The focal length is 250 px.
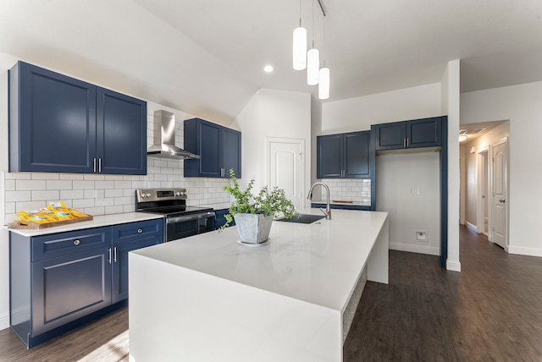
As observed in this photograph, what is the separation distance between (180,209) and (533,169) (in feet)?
19.1

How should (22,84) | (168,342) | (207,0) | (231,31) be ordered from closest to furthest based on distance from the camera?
1. (168,342)
2. (22,84)
3. (207,0)
4. (231,31)

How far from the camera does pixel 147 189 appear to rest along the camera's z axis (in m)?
3.34

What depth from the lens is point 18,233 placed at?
78.2 inches

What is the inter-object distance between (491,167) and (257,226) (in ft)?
20.5

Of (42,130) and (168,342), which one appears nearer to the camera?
(168,342)

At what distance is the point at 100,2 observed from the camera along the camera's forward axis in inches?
88.3

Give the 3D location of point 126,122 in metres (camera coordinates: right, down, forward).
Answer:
(-1.62, -0.66, 2.79)

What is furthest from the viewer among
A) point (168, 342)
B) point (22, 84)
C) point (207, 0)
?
point (207, 0)

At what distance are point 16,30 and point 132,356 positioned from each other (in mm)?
2720

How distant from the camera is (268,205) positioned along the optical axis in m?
1.38

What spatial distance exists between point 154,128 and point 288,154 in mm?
2291

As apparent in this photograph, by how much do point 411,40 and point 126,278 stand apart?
4.18 m

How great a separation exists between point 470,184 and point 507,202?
3.10 m

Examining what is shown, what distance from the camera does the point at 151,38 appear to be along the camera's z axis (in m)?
2.76

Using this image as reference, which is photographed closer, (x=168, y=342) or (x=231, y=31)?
(x=168, y=342)

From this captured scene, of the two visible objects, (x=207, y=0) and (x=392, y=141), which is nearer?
(x=207, y=0)

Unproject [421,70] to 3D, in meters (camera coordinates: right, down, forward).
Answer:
(2.31, -1.70, 3.80)

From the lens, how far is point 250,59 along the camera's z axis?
11.5 ft

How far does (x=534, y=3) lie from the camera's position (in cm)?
238

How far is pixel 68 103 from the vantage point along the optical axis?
89.4 inches

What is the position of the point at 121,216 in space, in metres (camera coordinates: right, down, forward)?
(-1.63, 0.39, 2.70)

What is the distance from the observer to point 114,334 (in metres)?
2.05
